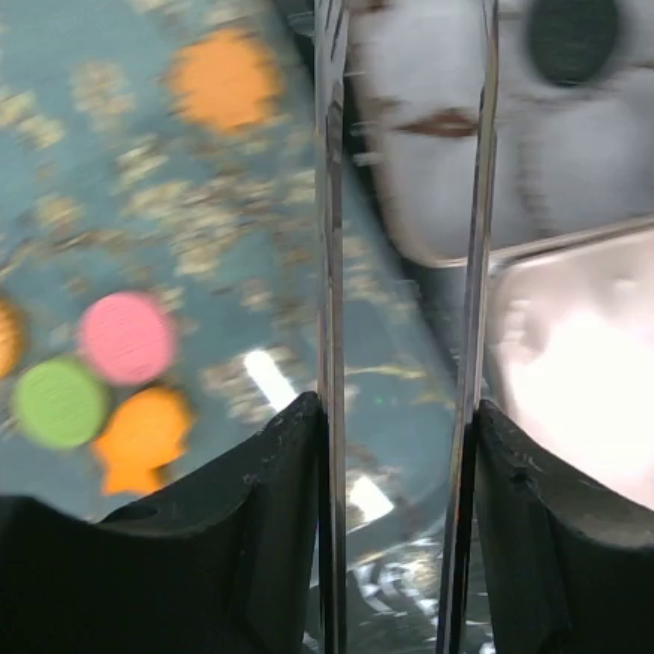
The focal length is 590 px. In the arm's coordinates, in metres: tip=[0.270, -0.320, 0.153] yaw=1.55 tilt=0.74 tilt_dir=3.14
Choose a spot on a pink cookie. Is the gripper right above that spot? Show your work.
Pink cookie: pixel (126, 337)
Going straight down, the gripper lands at: (407, 337)
Error right in the picture: about -0.134 m
Error up in the picture: about -0.002 m
Picture right, in the arm's axes = (cos(yaw), sin(yaw)) = (cos(1.55), sin(1.55)) = (0.021, 1.000)
Picture up, in the arm's axes = (-sin(yaw), cos(yaw)) = (-1.000, 0.021)
Move = error right * picture right + error up * picture up = -0.134 * (0.021, 1.000) + (-0.002) * (-1.000, 0.021) = (-0.001, -0.134) m
Goal = tip + move = (0.270, -0.320) + (-0.001, -0.134) = (0.269, -0.454) m
Length of the move = sqrt((-0.001)^2 + (-0.134)^2) = 0.134 m
Lined up (within 0.02 m)? 0.134 >= 0.02, so no
